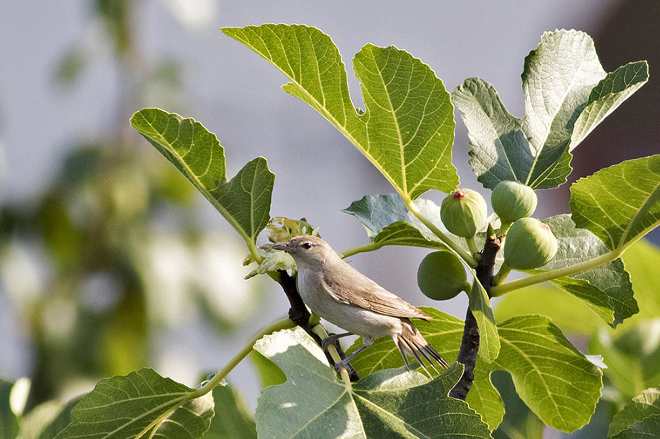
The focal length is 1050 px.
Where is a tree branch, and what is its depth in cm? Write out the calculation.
Pixel: (471, 322)
Opposite edges: (459, 398), (493, 233)
Apparent size = √((493 − 459)² + (398 − 233)²) = 168 px
Actual size ≈ 10.4 cm
Depth = focal length × actual size / apparent size = 1050 × 10.4 / 168 = 65.0 cm
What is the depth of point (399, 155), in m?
0.70
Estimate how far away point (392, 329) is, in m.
0.70
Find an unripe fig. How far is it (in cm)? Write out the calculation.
Pixel: (529, 244)
Opposite edges: (506, 262), (550, 228)
Apparent size = √((550 − 506)² + (262 − 228)²) = 56 px
Actual size ≈ 3.5 cm
Depth = focal length × actual size / apparent size = 1050 × 3.5 / 56 = 65.6 cm
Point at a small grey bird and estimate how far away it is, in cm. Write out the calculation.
Pixel: (355, 302)
Opposite edges: (279, 243), (446, 366)
Apparent size = √((446 − 279)² + (366 − 243)²) = 207 px
Actual size ≈ 13.8 cm
Depth = focal length × actual size / apparent size = 1050 × 13.8 / 207 = 70.0 cm
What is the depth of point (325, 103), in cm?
69.0
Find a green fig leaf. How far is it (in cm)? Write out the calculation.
Pixel: (519, 358)
Opposite edges: (359, 339), (600, 386)
Apparent size = √((600 − 359)² + (386 − 339)²) = 246 px
Actual size ≈ 17.0 cm
Depth = focal length × actual size / apparent size = 1050 × 17.0 / 246 = 72.6 cm
